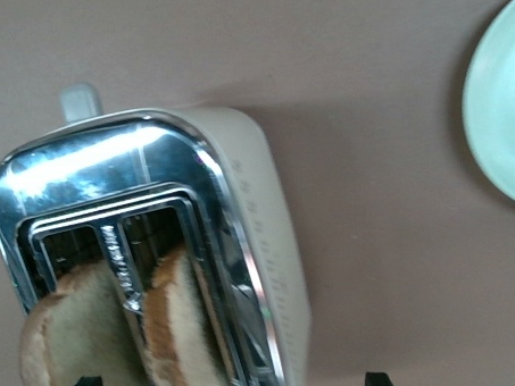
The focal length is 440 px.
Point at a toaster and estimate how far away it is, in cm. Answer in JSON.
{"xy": [116, 187], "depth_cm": 23.9}
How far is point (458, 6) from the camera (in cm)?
35.9
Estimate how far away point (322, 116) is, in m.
0.395
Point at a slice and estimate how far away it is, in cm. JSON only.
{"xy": [75, 333], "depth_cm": 24.7}
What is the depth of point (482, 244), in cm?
40.5
